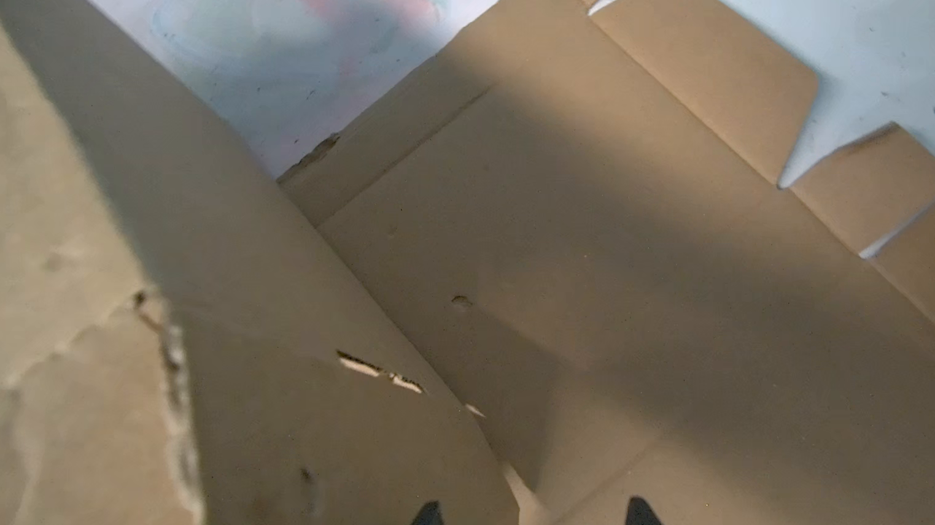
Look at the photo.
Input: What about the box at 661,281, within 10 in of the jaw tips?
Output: Yes.
